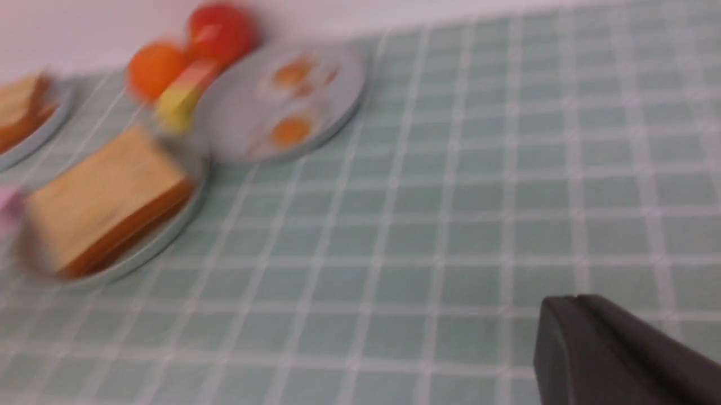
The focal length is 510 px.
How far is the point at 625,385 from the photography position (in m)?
0.083

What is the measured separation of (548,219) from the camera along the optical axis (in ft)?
1.240

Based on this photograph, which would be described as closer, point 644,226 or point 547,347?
point 547,347

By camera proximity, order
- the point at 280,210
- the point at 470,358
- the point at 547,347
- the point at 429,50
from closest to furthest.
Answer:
the point at 547,347, the point at 470,358, the point at 280,210, the point at 429,50

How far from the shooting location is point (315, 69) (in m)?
0.574

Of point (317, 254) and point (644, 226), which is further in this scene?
point (317, 254)

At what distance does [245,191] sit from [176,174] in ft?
0.204

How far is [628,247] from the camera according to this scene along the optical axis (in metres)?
0.348

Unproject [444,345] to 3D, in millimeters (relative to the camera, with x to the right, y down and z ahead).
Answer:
(47, 87, 332)

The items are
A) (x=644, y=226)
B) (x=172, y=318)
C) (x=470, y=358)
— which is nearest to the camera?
(x=470, y=358)

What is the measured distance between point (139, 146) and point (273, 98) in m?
0.148

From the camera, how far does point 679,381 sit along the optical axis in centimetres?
8.2

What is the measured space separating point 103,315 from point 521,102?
403mm

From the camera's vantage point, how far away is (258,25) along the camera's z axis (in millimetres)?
631

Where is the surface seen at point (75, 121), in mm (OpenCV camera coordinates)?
(-373, -114, 646)

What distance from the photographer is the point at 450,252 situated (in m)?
0.379

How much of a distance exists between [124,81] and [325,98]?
1.054ft

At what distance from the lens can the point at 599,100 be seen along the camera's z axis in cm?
44.4

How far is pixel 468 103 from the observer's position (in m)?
0.485

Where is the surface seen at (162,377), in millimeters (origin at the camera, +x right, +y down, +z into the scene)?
(-148, 117, 364)

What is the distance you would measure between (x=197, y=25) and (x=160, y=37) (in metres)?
0.131

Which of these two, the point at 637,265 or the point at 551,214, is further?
the point at 551,214
